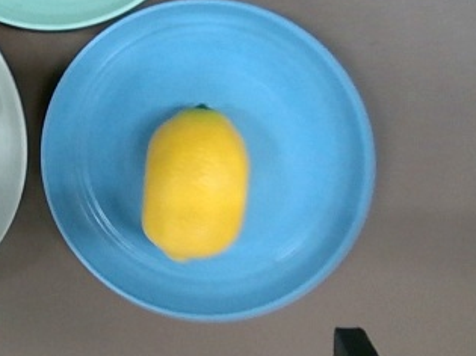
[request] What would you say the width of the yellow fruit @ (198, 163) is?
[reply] 55 mm
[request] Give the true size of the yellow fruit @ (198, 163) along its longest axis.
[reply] 83 mm
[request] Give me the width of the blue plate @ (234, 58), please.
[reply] 195 mm
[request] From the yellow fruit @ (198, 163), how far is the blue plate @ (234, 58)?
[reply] 72 mm
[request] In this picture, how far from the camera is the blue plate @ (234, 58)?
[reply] 343 mm
